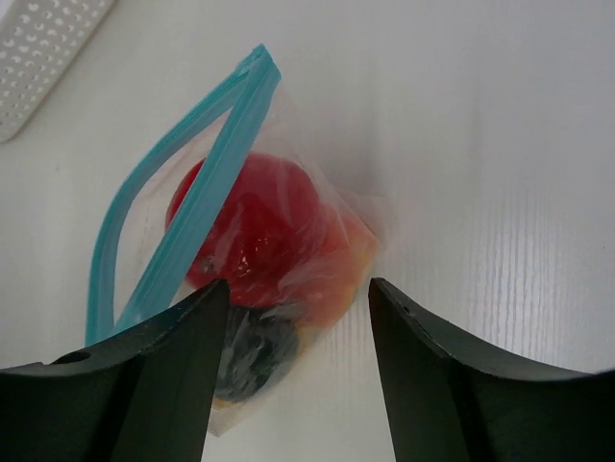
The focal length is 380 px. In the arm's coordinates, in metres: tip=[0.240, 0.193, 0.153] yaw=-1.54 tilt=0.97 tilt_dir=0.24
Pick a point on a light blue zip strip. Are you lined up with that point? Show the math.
Light blue zip strip: at (209, 190)
Where the gripper would land if it went straight down: (354, 272)
Gap right in the image ≈ -0.025 m
Gap up in the image ≈ 0.035 m
Image right, in the arm's axes = (cos(yaw), sin(yaw)) = (cos(-1.54), sin(-1.54)) = (0.031, -1.000)
Image up, in the arm's axes = (-sin(yaw), cos(yaw)) = (1.000, 0.031)
Move = gap right × image right + gap up × image up = -0.025 × (0.031, -1.000) + 0.035 × (1.000, 0.031) = (0.034, 0.026) m
Target = tip + move = (0.240, 0.193) + (0.034, 0.026) = (0.274, 0.219) m
Length of the move = √(0.034² + 0.026²) = 0.043 m
Lined up (within 0.02 m)? 0.043 ≥ 0.02, so no
